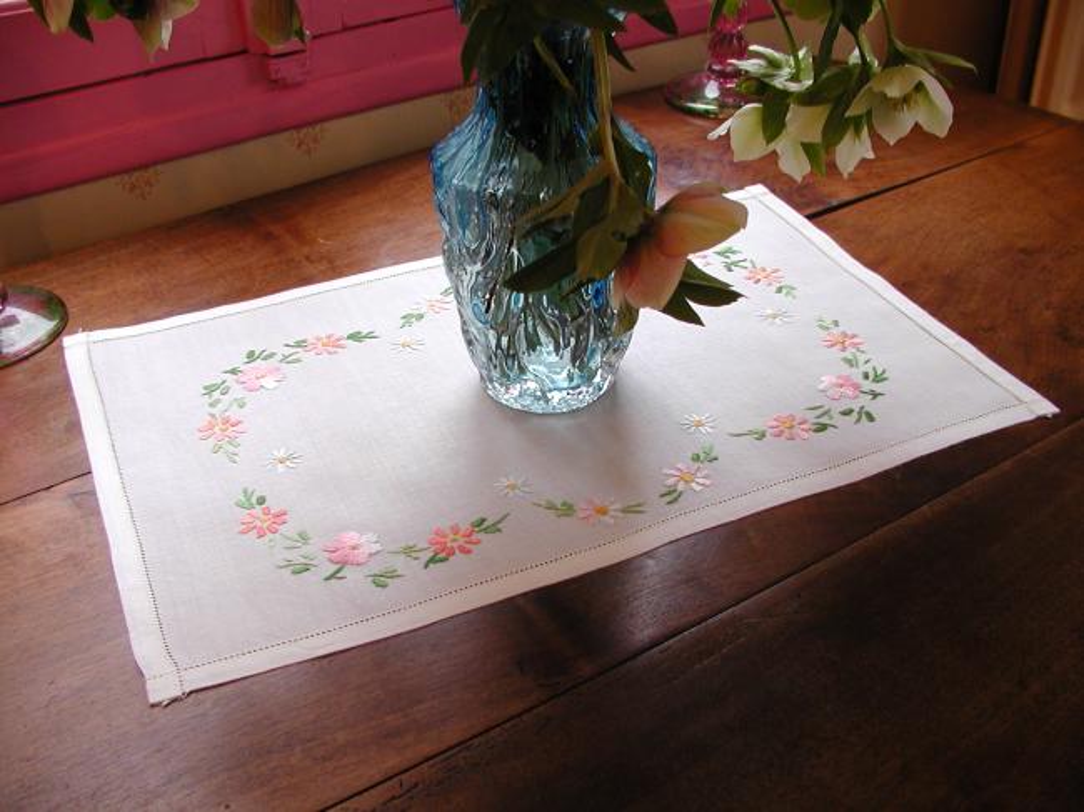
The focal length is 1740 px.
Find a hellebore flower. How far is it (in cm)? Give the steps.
Location: (674, 244)
Edge pixels: (616, 302), (724, 189)
Apparent size = √((724 − 616)² + (302 − 189)²) = 156 px
True size ≈ 6.7 cm
Depth = focal length × true size / apparent size = 1740 × 6.7 / 156 = 74.7 cm
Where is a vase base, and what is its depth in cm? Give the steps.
Location: (547, 395)
Edge pixels: (489, 395), (604, 394)
Apparent size = √((604 − 489)² + (395 − 394)²) = 115 px
True size ≈ 6.6 cm
Depth = focal length × true size / apparent size = 1740 × 6.6 / 115 = 99.9 cm
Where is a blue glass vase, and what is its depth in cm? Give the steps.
Location: (487, 244)
Edge pixels: (521, 54), (534, 411)
Apparent size = √((534 − 521)² + (411 − 54)²) = 357 px
True size ≈ 19.2 cm
Depth = focal length × true size / apparent size = 1740 × 19.2 / 357 = 93.6 cm
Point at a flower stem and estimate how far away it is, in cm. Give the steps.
Location: (606, 112)
Edge pixels: (597, 32), (612, 209)
Apparent size = √((612 − 597)² + (209 − 32)²) = 178 px
True size ≈ 8.0 cm
Depth = focal length × true size / apparent size = 1740 × 8.0 / 178 = 78.2 cm
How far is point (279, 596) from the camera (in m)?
0.879
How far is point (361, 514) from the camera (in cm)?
93.1
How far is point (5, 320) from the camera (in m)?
1.097
